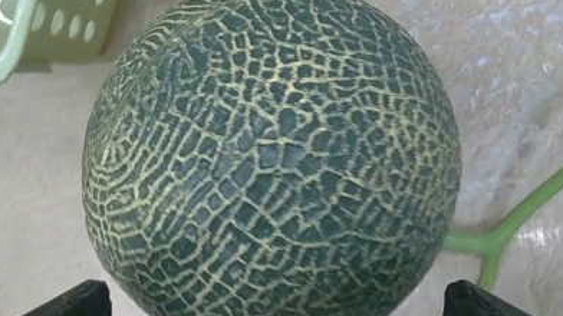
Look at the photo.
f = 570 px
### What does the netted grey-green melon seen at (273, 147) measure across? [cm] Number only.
9.3

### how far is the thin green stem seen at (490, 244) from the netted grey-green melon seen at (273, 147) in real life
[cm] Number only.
16.7

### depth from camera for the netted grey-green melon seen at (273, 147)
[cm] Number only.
11.6

